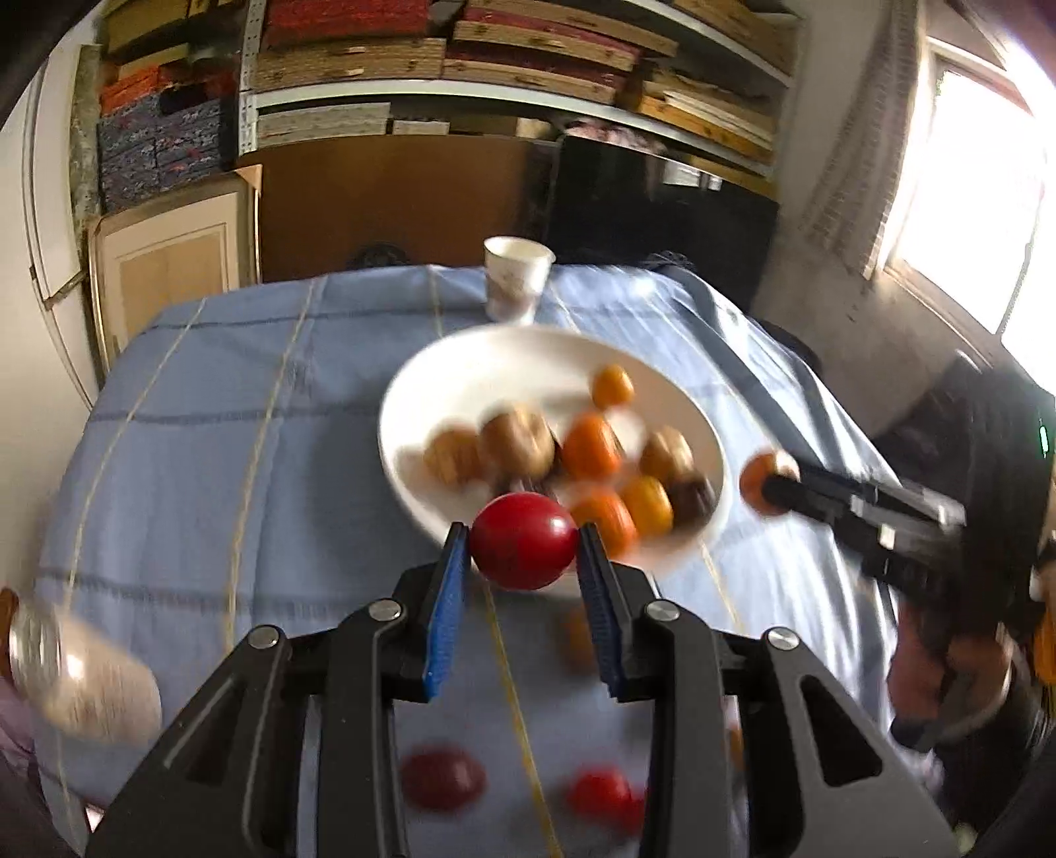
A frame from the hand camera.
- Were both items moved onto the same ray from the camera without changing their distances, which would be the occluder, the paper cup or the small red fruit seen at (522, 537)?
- The small red fruit.
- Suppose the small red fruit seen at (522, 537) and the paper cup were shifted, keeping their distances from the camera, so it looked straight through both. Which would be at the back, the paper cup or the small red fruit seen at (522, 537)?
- The paper cup.
